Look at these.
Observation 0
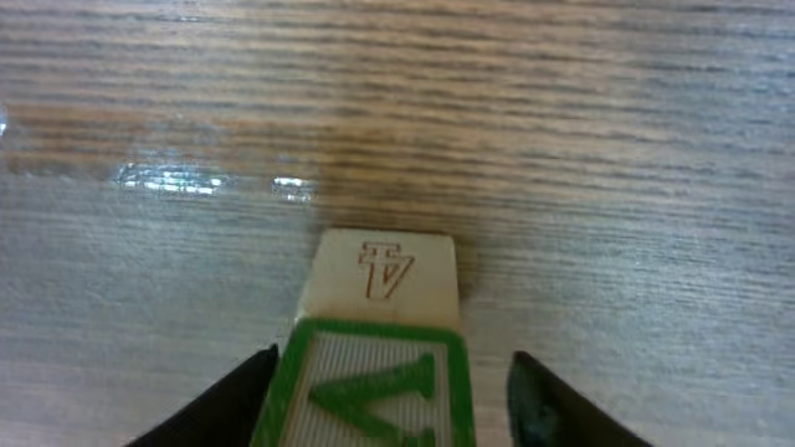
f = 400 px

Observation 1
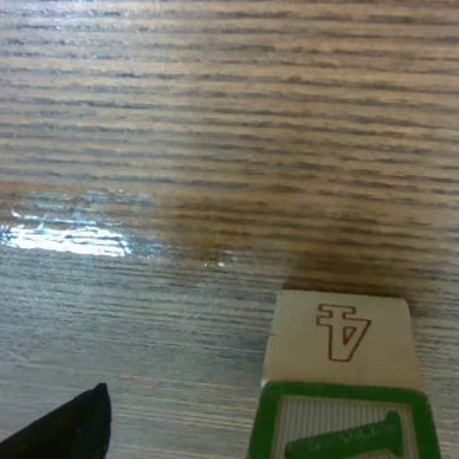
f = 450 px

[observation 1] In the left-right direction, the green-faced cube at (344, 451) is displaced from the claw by 9 millimeters to the right.
